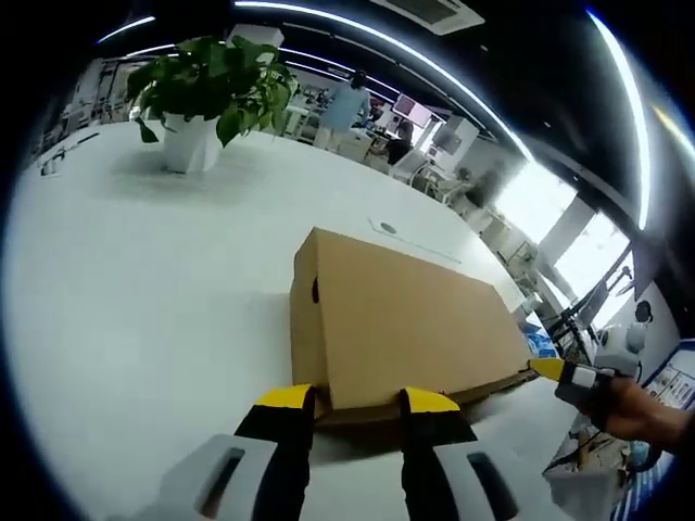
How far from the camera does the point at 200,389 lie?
13.9 cm

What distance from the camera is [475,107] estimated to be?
10.645 feet

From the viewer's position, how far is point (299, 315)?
17.0 centimetres

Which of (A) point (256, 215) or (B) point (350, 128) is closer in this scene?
(A) point (256, 215)

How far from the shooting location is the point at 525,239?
359.2 centimetres

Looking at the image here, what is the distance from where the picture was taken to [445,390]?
13.0 centimetres

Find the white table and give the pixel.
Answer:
(130,292)

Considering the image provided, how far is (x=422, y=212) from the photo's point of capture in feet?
2.585

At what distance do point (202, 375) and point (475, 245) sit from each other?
0.946 m

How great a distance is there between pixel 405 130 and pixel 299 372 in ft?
9.534

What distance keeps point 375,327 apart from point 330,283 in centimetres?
4.0

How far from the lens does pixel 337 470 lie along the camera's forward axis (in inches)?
5.56

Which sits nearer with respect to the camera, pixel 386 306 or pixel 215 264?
pixel 386 306

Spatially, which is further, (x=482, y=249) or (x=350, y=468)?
(x=482, y=249)

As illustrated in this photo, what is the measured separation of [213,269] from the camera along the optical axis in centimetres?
22.6

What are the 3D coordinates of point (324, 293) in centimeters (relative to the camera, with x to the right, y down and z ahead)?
(-2.1, 0.7, 14.1)

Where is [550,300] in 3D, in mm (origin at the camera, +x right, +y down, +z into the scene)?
(1766, 163, 1549)

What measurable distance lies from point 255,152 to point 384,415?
69.1 cm
